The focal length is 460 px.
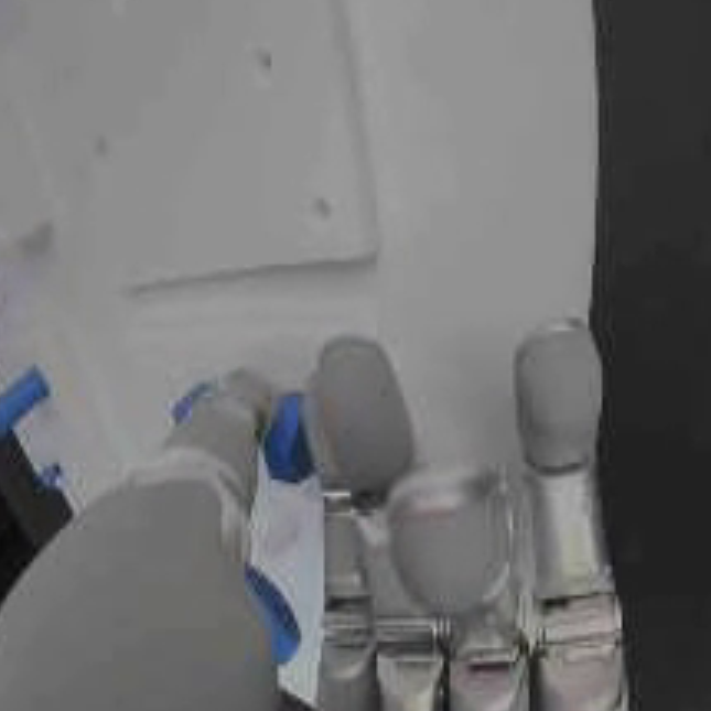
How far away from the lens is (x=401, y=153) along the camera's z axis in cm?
10.5

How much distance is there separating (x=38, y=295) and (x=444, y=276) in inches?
8.37

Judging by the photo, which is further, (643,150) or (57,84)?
(57,84)

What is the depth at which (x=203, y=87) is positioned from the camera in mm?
113

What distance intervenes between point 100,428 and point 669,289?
253 mm

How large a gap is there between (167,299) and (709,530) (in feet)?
0.607

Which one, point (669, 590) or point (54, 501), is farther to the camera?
point (54, 501)

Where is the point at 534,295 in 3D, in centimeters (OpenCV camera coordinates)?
(4.1, -1.3, 10.2)

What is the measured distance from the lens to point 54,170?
6.25 inches

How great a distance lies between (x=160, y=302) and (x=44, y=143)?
0.076m

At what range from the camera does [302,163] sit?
10.9 centimetres

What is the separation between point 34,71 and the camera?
0.140 m

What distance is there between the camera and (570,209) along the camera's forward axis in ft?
0.302

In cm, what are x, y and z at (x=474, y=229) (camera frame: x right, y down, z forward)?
(2.7, -2.4, 10.4)

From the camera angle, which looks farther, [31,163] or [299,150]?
[31,163]

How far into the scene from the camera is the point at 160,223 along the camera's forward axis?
0.454 feet

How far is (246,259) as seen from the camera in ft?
0.416

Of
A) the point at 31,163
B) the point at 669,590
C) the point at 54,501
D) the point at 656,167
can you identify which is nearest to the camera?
the point at 656,167

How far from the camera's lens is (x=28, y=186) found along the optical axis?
16.6 cm

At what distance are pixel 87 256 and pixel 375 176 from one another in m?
0.131

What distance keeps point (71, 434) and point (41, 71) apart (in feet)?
0.551

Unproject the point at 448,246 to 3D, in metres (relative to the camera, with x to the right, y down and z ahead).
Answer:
(0.022, -0.021, 0.109)

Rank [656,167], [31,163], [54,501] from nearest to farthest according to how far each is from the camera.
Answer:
[656,167] < [31,163] < [54,501]
